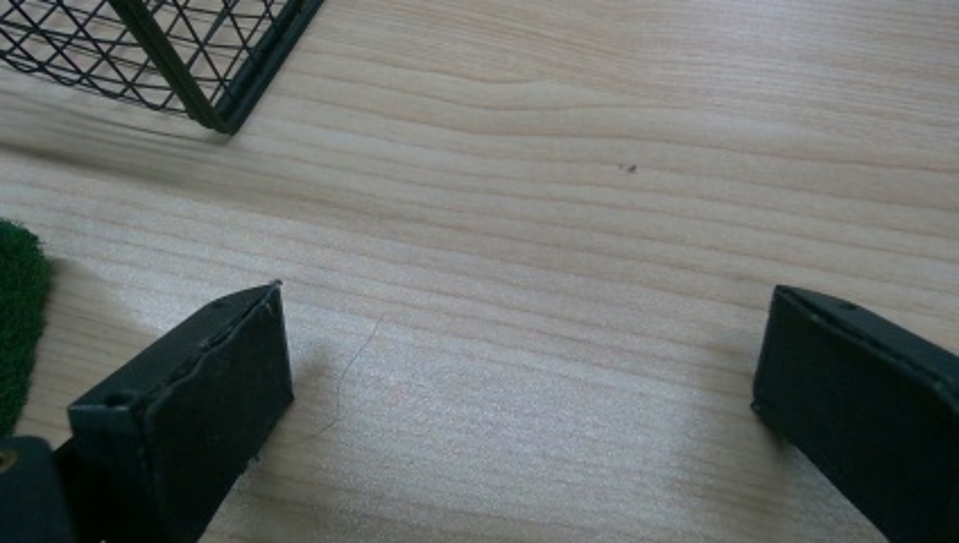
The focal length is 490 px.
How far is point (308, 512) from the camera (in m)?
0.09
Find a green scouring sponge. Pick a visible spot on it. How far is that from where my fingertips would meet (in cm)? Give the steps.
Where the fingertips would meet: pixel (517, 299), depth ≈ 11.2 cm
Green scouring sponge: pixel (26, 265), depth ≈ 10.2 cm
Forward = object depth - fingertip depth = 10.2 - 11.2 = -1.0 cm
Right of the fingertips ≈ -10.3 cm
Down from the fingertips ≈ -0.8 cm
Straight-line distance = √(forward² + right² + down²) = √((-1.0)² + (-10.3)² + (-0.8)²) = 10.4 cm
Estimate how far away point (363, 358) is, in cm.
10.0
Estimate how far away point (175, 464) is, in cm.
5.6
